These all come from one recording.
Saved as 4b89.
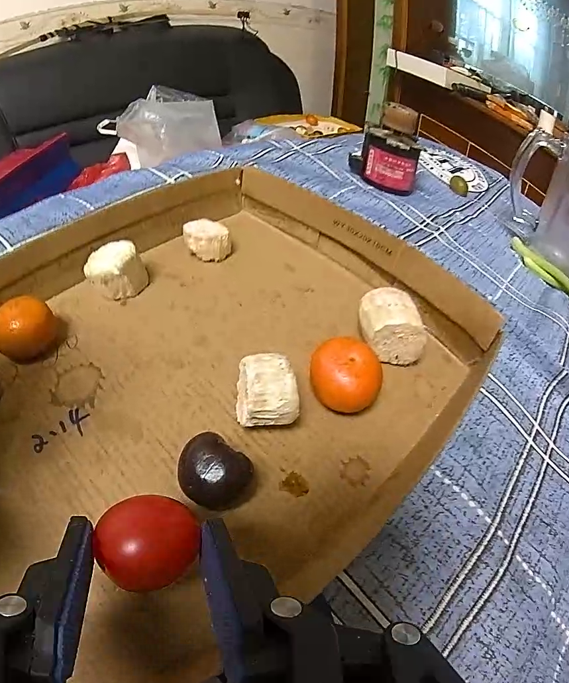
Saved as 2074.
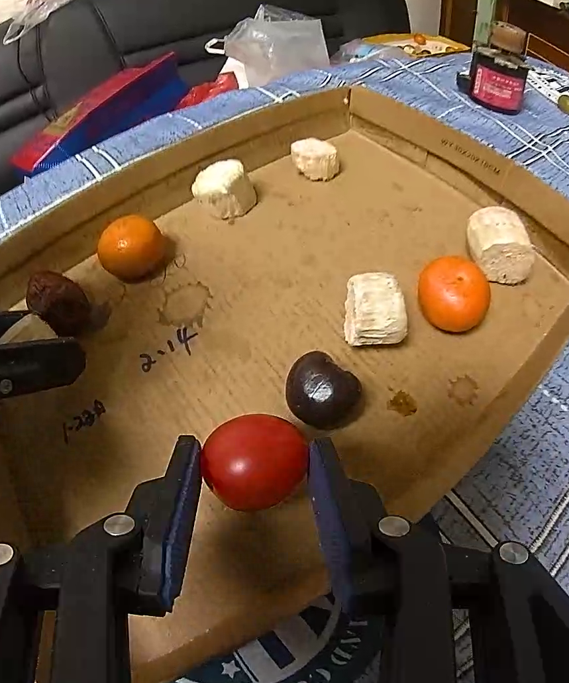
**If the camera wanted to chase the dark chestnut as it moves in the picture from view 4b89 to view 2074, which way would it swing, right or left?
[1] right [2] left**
[1] right

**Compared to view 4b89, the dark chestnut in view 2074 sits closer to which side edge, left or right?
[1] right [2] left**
[1] right

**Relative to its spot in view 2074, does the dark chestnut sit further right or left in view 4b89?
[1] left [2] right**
[1] left

